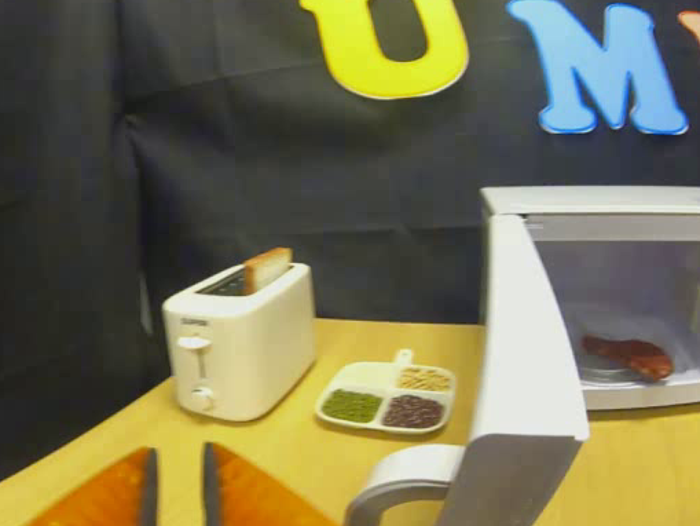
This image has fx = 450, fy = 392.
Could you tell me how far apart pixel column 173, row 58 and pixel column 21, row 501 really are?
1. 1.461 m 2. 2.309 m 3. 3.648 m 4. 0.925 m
4. 0.925 m
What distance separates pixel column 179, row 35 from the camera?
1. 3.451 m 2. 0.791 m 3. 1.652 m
2. 0.791 m
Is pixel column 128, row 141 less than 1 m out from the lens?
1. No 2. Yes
2. Yes
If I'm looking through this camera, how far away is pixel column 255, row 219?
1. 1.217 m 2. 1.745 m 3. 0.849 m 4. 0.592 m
3. 0.849 m
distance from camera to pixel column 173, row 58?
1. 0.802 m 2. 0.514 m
1. 0.802 m
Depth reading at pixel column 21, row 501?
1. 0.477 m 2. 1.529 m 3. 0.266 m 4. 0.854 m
3. 0.266 m
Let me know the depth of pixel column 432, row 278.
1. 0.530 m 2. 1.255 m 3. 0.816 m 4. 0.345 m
3. 0.816 m
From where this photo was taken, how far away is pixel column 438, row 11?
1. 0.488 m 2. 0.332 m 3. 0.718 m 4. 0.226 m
3. 0.718 m
